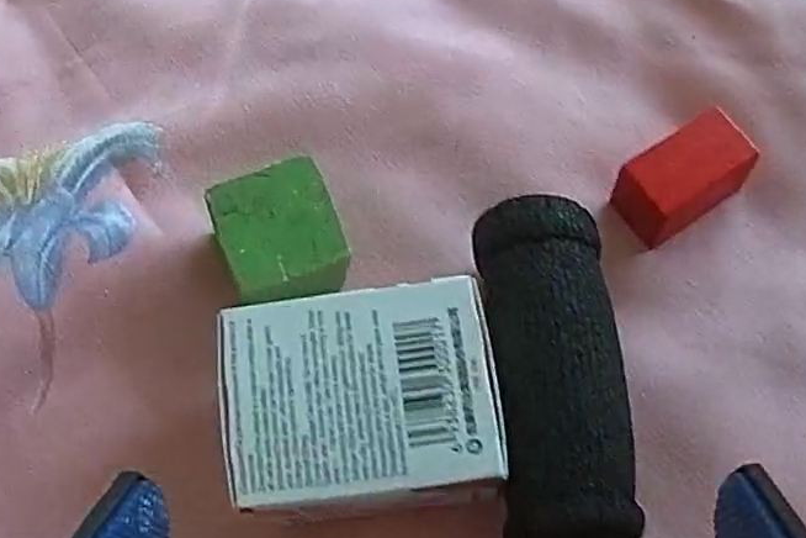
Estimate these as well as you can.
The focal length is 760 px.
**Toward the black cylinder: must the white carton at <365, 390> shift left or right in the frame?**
right

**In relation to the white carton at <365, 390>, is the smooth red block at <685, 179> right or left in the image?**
right

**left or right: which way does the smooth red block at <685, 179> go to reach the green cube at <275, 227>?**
left

